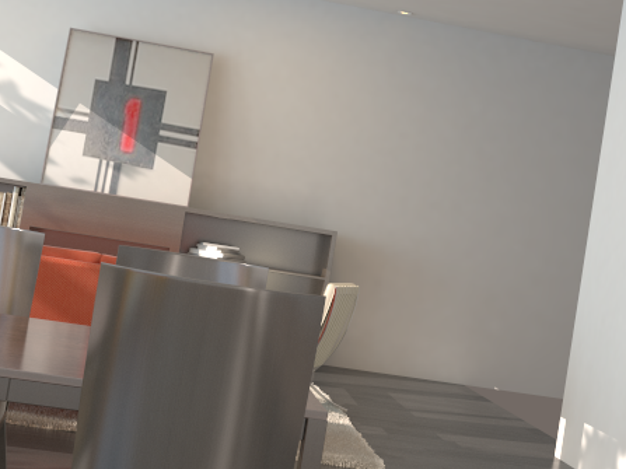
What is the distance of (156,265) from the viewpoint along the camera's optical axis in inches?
159

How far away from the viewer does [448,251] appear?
11003 mm

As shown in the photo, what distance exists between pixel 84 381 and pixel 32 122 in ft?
27.2

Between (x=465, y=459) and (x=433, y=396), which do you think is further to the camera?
(x=433, y=396)

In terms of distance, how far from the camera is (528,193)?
11.1 m

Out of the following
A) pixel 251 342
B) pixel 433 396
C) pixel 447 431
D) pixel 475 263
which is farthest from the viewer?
pixel 475 263

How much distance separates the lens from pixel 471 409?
9.28 meters

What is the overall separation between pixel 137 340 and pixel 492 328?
345 inches

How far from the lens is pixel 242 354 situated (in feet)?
8.27

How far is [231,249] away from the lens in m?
10.3

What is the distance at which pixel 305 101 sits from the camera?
35.6ft

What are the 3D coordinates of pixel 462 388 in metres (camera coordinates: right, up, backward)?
(1.30, -1.33, -10.71)

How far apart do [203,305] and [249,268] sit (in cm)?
153

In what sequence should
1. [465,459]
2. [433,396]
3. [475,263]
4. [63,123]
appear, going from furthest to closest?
[475,263] > [63,123] > [433,396] > [465,459]

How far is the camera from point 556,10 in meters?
9.61

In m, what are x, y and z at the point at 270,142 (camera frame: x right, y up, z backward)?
(-0.36, 0.81, -10.82)

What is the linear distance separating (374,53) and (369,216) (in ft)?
4.71

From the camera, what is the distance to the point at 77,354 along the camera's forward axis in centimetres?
309

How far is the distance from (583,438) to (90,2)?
231 inches

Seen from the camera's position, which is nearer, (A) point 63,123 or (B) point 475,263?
(A) point 63,123

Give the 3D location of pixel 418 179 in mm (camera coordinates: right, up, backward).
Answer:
(933, 485, -10966)

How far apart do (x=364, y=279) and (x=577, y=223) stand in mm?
2011

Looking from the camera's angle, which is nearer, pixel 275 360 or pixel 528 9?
pixel 275 360
